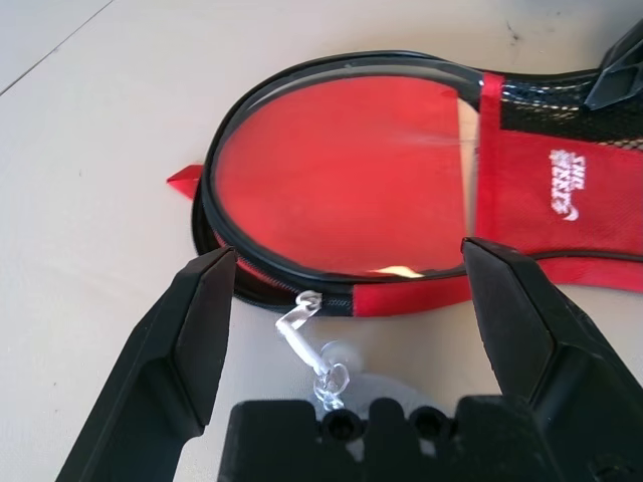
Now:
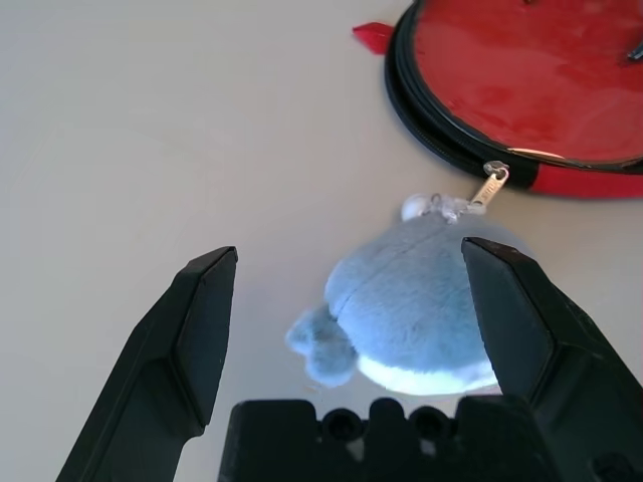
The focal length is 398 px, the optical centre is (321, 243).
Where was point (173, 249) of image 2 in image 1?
[59, 458]
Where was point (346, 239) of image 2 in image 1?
hidden
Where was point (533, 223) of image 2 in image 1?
[468, 362]
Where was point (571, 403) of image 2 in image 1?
on the gripper
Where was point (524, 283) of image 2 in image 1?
on the gripper
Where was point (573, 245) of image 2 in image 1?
hidden
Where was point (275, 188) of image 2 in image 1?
hidden
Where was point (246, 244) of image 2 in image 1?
hidden
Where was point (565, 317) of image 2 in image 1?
on the gripper
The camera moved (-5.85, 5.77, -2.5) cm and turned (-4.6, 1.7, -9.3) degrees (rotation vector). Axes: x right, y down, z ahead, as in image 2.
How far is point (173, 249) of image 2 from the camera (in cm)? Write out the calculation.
In image 1: (59, 458)
Lens distortion: small
Corrected for the turn = (59, 458) rotated by (4.6, -1.7, 9.3) degrees = (23, 378)
Shift in x = 23 - 173 = -150 px
Pixels from centre = 23 - 321 = -298 px
Depth = (focal length * move right - pixels from centre * move ahead) / shift = (398 * (-5.85) - (-298) * (-2.5)) / (-150) = (-2328.3 - 745) / (-150) = -3073.3 / (-150) = 20.5 cm
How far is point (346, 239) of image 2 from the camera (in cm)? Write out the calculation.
In image 1: hidden, so can't triangulate
Depth by eye: about 20.3 cm
